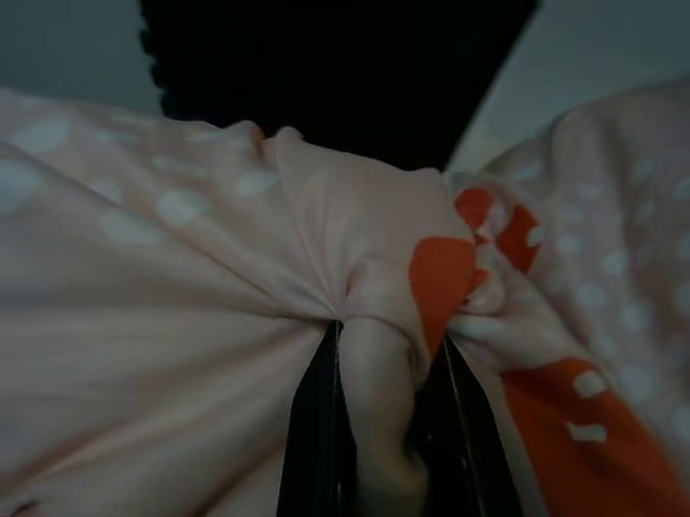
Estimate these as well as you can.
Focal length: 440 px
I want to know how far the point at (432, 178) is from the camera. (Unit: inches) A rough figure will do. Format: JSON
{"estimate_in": 4}
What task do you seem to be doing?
Gripping and handling a piece of soft fabric.
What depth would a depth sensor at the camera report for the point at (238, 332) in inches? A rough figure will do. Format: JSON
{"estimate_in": 4}
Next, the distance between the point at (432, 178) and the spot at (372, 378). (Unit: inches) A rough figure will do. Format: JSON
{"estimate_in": 2}
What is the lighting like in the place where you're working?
dim
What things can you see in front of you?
pale pink fabric with white spots and orange patches, black gripper fingers, a dark object behind
